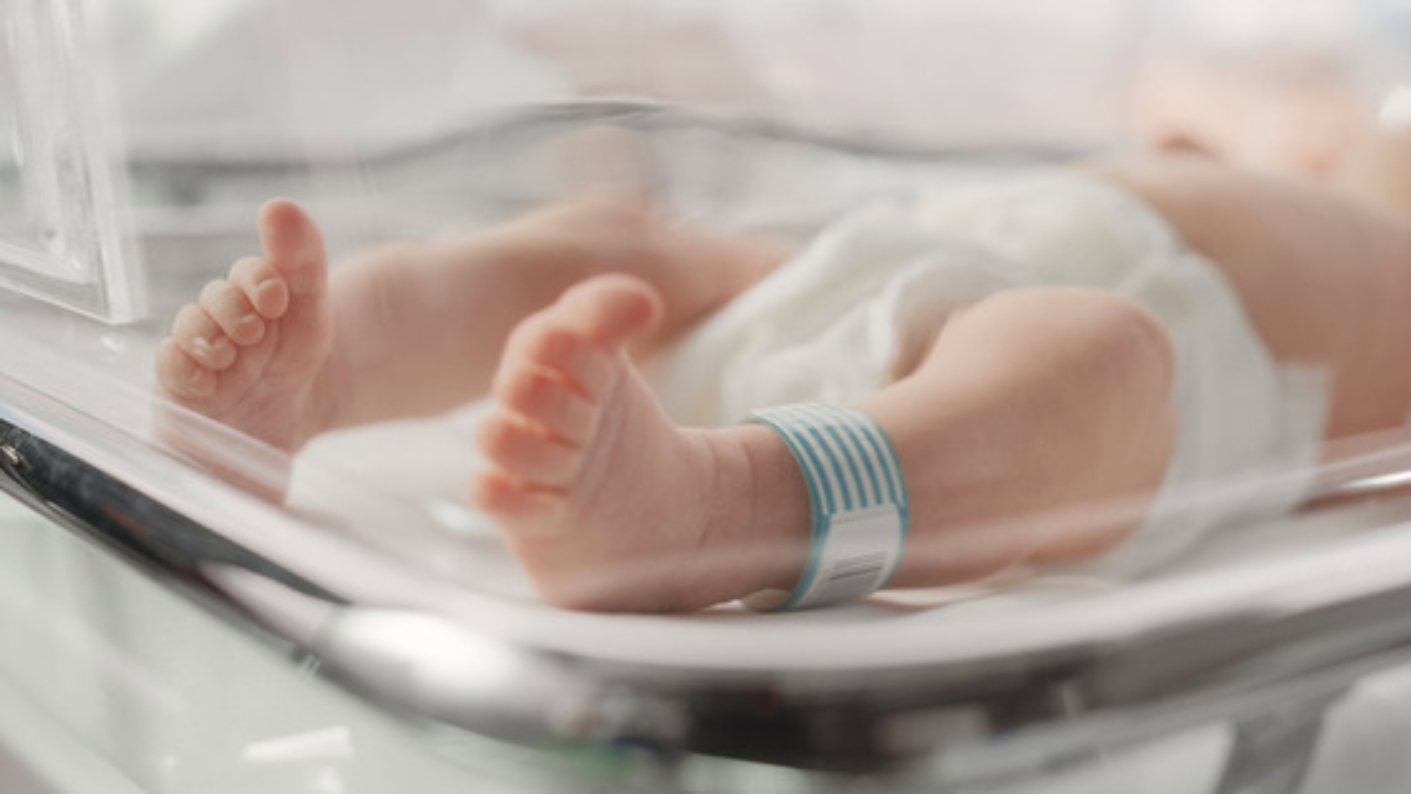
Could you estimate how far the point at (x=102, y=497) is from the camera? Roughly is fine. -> About 38cm
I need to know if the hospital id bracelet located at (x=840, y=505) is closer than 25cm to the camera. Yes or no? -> No
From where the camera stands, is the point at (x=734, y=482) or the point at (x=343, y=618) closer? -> The point at (x=343, y=618)
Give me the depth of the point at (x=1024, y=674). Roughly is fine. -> About 32cm
